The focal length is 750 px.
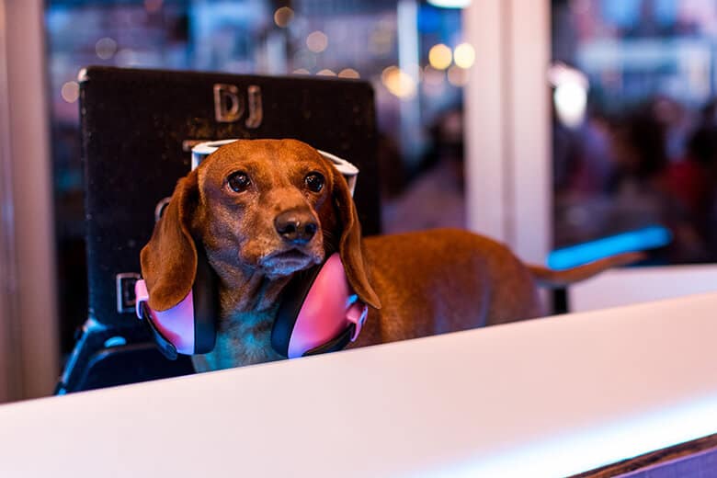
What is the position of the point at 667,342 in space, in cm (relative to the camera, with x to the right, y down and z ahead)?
(37, 12, 89)

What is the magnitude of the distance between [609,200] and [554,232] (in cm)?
45

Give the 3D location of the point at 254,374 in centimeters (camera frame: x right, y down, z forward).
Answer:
(-10, 12, 69)

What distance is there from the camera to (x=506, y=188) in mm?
2414

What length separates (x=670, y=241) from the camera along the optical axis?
2945 millimetres

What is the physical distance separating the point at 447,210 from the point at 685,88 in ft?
3.62

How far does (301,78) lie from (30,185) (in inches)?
44.7

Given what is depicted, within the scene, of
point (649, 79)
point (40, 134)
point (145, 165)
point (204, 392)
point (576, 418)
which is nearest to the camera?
point (204, 392)

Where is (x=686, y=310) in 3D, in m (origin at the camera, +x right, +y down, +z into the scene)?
(0.41, 0.09, 0.94)

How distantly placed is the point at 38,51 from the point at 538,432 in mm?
1842

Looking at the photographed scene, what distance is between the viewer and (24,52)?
2.06m

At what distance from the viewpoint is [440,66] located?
115 inches

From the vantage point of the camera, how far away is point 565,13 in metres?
2.60

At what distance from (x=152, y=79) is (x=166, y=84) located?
0.08 ft

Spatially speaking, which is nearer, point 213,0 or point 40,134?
point 40,134

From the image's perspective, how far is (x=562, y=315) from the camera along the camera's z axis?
2.90 feet

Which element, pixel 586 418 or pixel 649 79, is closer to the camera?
pixel 586 418

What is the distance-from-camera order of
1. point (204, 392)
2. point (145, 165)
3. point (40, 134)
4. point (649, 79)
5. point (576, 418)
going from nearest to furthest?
point (204, 392)
point (576, 418)
point (145, 165)
point (40, 134)
point (649, 79)

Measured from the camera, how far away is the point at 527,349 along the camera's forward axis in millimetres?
812

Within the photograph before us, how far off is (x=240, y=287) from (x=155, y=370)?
0.98ft

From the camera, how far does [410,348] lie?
0.76 m

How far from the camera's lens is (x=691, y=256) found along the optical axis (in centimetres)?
294

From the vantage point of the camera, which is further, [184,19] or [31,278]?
[184,19]
